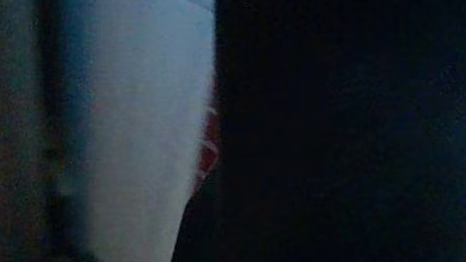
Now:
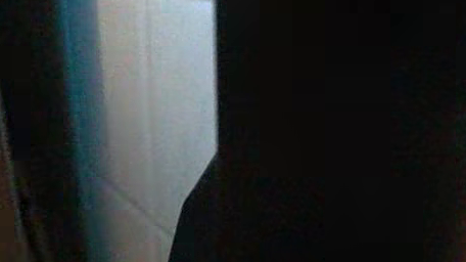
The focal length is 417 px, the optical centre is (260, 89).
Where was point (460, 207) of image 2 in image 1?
on the gripper
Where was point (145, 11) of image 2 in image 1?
out of view
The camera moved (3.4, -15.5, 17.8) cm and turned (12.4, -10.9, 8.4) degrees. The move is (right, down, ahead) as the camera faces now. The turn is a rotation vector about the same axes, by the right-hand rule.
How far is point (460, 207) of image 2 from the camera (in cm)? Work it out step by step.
Match in image 1: it moves with the camera, so can't triangulate
Depth ≈ 6.2 cm
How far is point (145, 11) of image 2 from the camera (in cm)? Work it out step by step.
Match in image 1: out of view, so can't triangulate
Depth ≈ 33.0 cm
